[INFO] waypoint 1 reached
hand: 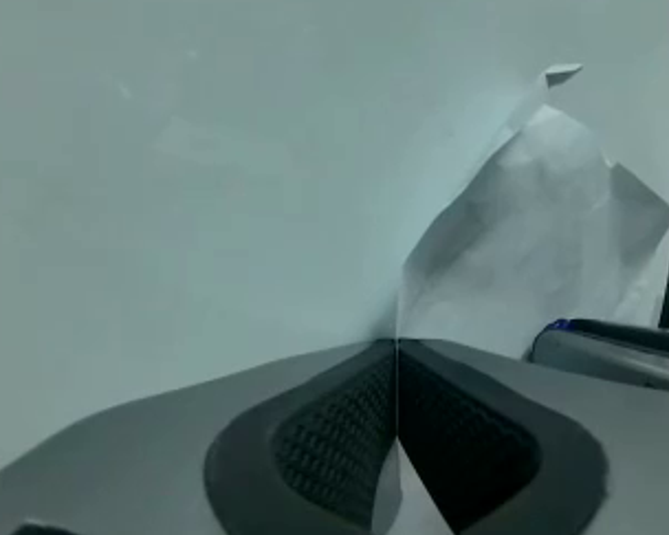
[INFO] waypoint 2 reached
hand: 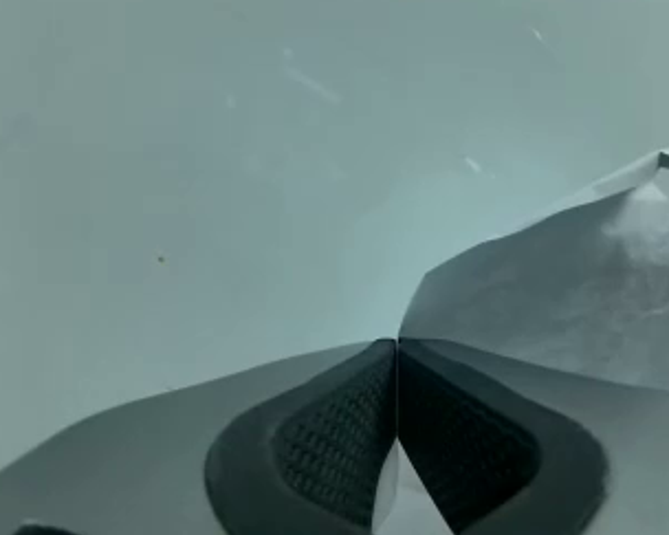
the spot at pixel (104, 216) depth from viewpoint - 4.3 inches.
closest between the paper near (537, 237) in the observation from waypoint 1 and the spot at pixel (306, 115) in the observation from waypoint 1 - The spot at pixel (306, 115) in the observation from waypoint 1.
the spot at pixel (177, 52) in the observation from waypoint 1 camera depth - 2.7 inches.
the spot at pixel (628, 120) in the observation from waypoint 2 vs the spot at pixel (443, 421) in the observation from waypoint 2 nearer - The spot at pixel (443, 421) in the observation from waypoint 2.
